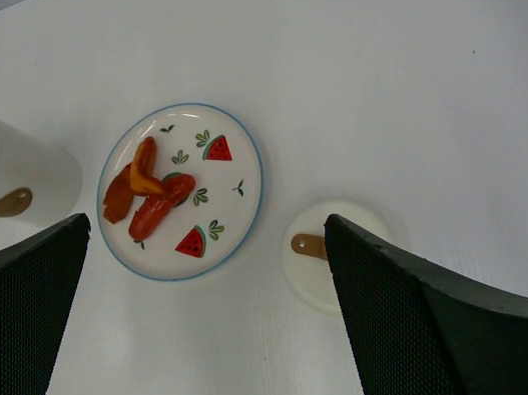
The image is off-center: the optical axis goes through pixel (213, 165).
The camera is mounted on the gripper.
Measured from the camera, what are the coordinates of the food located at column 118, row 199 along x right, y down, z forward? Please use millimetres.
(-110, 40, 457)

